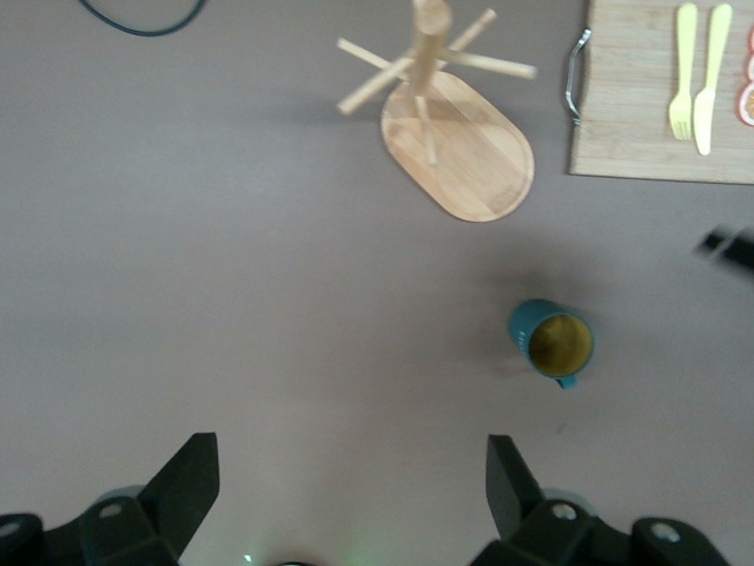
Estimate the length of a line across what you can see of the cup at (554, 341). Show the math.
Real span: about 11.2 cm
Endpoints: (511, 315), (587, 361)
Span in pixels = sqrt((587 - 511)^2 + (361 - 315)^2) = 89 px
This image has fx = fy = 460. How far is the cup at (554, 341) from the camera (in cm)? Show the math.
Depth = focal length * real span / span in pixels = 460 * 11.2 / 89 = 57.9 cm
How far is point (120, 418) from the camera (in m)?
0.677
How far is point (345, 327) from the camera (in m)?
0.646
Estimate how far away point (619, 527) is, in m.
0.679
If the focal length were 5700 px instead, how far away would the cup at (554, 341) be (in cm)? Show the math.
Depth = focal length * real span / span in pixels = 5700 * 11.2 / 89 = 717.3 cm
